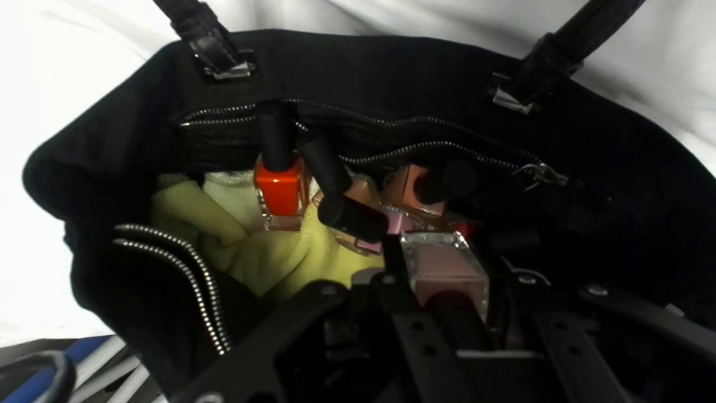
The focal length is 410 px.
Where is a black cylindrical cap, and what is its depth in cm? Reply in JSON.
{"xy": [347, 214], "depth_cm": 19.3}
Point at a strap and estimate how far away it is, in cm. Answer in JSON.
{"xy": [199, 29], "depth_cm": 16.5}
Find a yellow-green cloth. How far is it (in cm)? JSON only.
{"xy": [274, 261], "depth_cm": 24.0}
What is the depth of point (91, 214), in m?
0.171
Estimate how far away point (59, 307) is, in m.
0.443
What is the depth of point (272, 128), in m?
0.205
